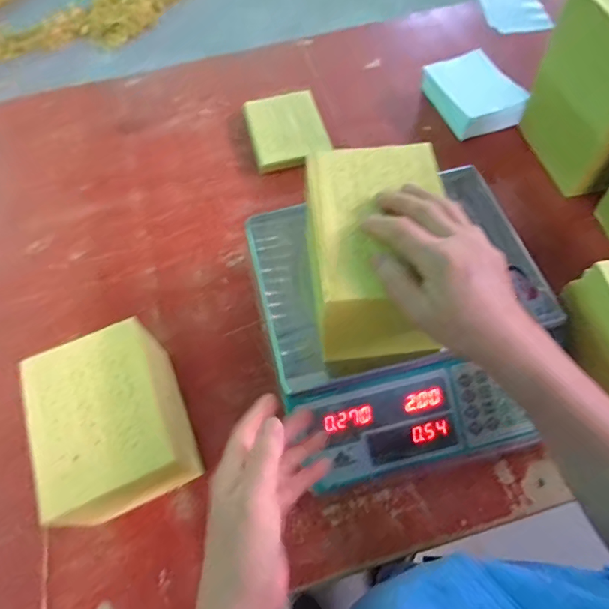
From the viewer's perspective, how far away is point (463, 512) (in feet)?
1.439

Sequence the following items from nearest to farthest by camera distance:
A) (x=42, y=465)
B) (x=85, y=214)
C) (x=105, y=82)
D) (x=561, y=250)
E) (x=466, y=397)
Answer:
(x=42, y=465) → (x=466, y=397) → (x=561, y=250) → (x=85, y=214) → (x=105, y=82)

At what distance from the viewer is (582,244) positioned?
584mm

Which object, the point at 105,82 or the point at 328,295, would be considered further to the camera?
the point at 105,82

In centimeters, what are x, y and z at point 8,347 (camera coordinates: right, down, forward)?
(-38.8, 5.7, 55.1)

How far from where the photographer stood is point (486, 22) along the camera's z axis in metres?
0.835

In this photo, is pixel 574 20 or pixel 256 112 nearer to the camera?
pixel 574 20

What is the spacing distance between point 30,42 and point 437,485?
2.802 metres

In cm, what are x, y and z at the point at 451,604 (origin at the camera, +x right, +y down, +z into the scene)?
(8.4, 17.0, 23.8)

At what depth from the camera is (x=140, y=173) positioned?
2.282 ft

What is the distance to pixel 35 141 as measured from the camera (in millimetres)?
737

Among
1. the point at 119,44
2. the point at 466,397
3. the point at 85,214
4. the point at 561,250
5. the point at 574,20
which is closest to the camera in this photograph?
the point at 466,397

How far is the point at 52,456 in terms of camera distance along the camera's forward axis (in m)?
0.375

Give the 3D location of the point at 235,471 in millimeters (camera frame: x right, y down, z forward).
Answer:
(-48, 116, 293)

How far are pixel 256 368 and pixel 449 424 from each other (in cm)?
22.5

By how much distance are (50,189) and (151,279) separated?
0.268 meters

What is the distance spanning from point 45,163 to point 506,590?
83.8 centimetres

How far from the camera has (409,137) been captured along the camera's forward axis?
671 mm

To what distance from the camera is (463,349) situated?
306 mm

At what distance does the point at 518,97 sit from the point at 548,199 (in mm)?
191

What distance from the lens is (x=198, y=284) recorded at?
0.587m

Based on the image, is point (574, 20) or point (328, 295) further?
point (574, 20)
